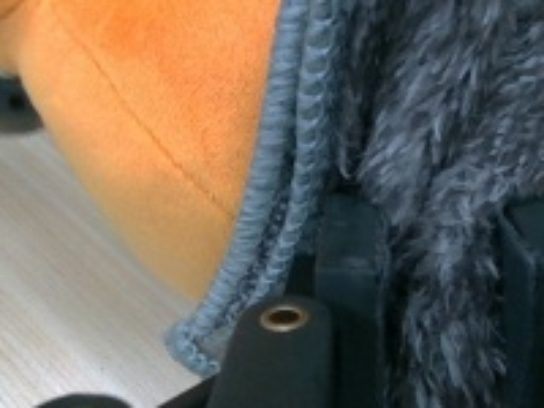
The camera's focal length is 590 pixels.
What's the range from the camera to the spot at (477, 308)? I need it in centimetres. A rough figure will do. 8 centimetres
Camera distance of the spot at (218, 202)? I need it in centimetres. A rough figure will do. 10 centimetres
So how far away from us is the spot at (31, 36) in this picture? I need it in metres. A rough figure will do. 0.14 metres
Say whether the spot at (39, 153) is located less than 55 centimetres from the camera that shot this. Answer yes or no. yes
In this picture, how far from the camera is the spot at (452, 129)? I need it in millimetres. 81 millimetres
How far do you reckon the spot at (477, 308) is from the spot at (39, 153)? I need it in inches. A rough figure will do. 8 inches
